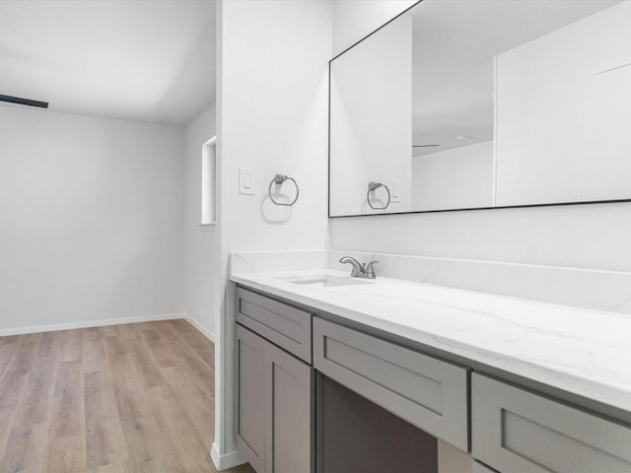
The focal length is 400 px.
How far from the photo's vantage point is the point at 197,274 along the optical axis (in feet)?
14.6

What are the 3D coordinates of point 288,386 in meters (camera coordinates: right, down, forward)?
(-0.09, 0.52, 1.39)

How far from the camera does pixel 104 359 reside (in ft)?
11.2

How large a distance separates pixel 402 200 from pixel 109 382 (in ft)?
8.18

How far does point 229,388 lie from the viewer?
1853 millimetres

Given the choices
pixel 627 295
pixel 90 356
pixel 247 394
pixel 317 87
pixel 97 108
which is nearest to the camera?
pixel 627 295

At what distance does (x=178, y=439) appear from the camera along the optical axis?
211cm

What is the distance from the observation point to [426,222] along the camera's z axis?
162 cm

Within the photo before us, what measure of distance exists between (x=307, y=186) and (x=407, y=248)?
0.67 m

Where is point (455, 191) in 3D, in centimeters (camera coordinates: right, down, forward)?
(52, -16, 148)

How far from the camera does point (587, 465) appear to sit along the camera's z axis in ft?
1.86

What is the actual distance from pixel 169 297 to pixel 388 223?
3.85m

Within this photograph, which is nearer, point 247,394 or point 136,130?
point 247,394

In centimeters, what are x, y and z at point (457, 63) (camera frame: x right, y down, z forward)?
(53, -64, 150)

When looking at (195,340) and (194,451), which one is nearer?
(194,451)

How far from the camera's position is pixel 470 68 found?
1.44 m

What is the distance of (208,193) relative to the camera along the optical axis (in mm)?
4297

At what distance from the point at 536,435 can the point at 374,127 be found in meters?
1.53

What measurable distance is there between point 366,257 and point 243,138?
2.64ft

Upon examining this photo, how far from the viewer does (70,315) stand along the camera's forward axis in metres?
4.48

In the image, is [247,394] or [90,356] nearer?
[247,394]

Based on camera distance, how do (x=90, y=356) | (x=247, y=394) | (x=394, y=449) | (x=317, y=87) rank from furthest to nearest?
1. (x=90, y=356)
2. (x=317, y=87)
3. (x=247, y=394)
4. (x=394, y=449)

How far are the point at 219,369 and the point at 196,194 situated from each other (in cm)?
295
